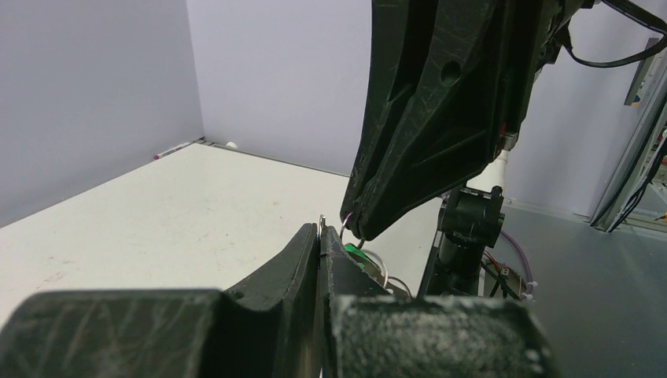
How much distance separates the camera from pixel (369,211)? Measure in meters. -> It's roughly 0.154 meters from the lens.
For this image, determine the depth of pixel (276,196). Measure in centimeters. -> That's 72.7 centimeters.
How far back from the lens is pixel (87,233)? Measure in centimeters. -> I'd estimate 58.9 centimeters.
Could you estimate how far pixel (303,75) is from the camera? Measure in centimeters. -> Approximately 83.3 centimeters.
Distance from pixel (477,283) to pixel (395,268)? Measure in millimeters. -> Estimated: 124 millimeters.
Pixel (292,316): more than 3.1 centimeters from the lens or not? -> Yes
